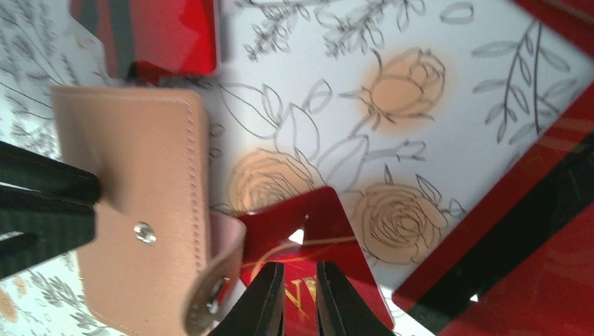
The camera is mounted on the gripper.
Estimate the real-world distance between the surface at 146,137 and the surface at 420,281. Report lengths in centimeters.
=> Roughly 9.9 cm
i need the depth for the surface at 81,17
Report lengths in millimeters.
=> Roughly 118 mm
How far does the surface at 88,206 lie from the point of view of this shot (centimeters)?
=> Roughly 10.2 cm
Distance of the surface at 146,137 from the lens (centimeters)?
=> Roughly 9.9 cm
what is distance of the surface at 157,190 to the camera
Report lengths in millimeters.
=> Roughly 103 mm
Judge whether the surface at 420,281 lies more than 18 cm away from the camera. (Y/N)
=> N
